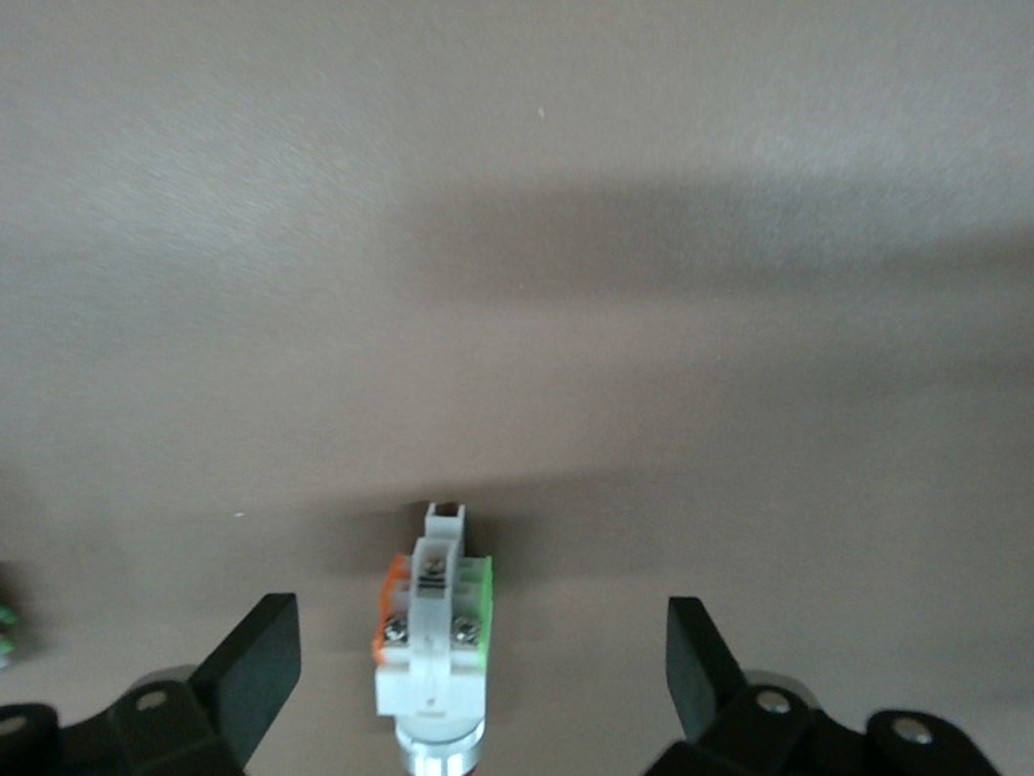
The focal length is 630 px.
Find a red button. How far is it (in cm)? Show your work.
Pixel: (428, 623)
Opposite edges: (374, 636), (490, 643)
Size in pixels = sqrt((490 - 374)^2 + (643 - 636)^2) = 116 px
True size ≈ 3.2 cm
Depth = focal length * true size / size in pixels = 630 * 3.2 / 116 = 17.4 cm
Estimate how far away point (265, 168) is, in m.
0.168
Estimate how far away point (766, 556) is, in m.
0.208
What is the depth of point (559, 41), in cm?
16.4
